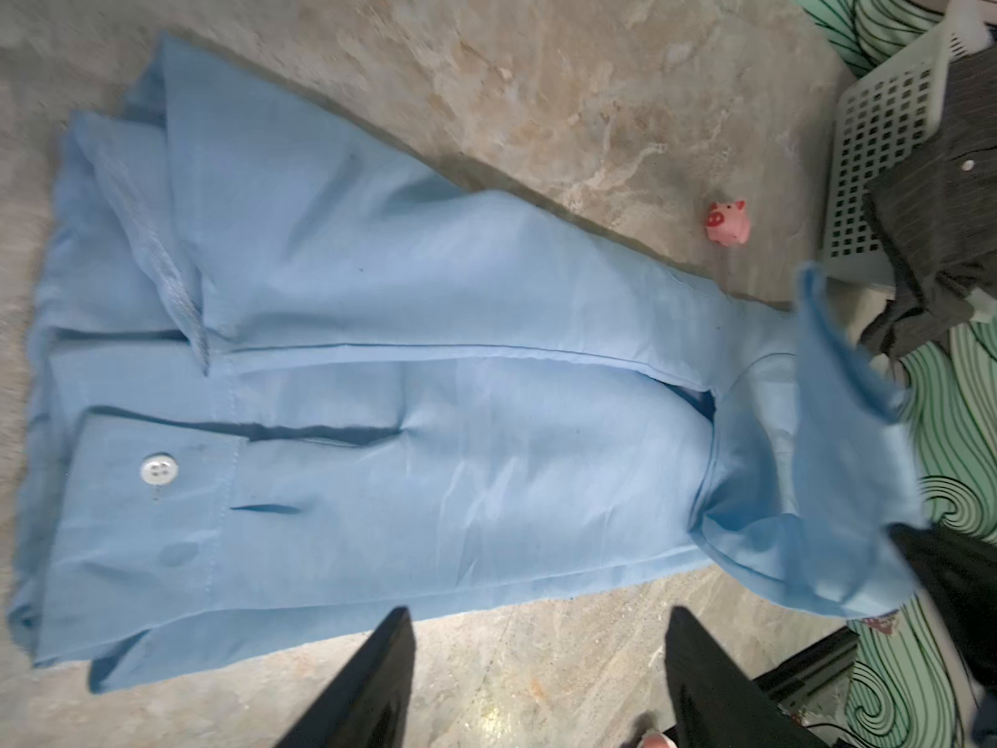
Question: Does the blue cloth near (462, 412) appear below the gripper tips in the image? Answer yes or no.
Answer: no

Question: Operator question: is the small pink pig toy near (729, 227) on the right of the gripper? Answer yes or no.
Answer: yes

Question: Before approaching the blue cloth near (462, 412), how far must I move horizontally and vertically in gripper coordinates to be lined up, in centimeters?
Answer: 4.2 centimeters to the left, 3.6 centimeters down

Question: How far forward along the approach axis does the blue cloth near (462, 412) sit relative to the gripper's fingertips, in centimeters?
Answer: 15.1 centimeters

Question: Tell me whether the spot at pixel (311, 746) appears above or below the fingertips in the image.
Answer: below

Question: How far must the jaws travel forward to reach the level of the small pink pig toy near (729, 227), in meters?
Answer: 0.313 meters

